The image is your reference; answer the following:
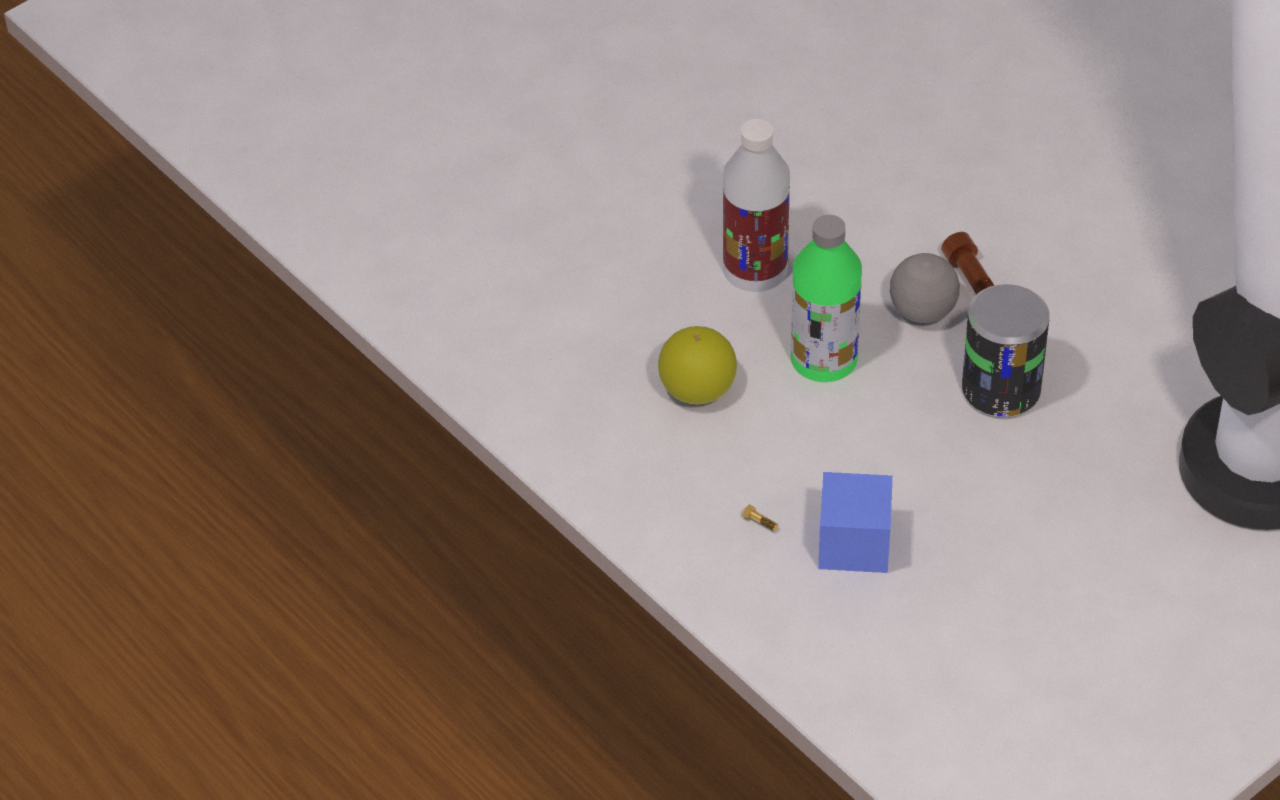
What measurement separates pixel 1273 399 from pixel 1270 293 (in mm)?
95

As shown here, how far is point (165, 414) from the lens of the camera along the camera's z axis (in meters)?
3.831

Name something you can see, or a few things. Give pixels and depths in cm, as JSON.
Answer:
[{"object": "can", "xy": [1005, 350], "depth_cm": 288.7}]

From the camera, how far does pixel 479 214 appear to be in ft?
10.325

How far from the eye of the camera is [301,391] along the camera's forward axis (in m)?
3.851

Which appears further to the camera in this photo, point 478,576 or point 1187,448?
point 478,576

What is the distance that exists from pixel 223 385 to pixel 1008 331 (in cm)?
128.7

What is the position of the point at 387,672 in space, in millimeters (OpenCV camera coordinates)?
(-283, 306, 3574)

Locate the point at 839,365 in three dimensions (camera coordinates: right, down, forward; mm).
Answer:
(187, -32, 2980)

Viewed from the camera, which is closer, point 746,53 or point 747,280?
point 747,280

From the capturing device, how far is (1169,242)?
310.5 centimetres

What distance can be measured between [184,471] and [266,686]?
0.337 meters

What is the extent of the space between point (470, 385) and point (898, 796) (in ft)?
1.971

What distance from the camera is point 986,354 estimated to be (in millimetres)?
2900

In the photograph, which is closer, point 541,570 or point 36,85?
point 541,570

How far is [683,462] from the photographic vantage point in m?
2.933

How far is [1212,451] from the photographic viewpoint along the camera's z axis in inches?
113.58

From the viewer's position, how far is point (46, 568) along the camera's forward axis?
3680mm
